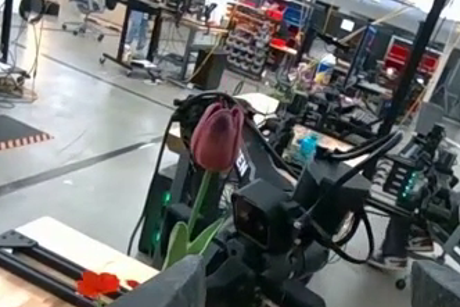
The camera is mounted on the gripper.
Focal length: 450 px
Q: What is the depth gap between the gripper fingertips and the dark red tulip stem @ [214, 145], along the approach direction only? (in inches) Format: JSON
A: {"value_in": 8.4}
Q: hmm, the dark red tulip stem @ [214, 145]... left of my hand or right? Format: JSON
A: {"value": "left"}
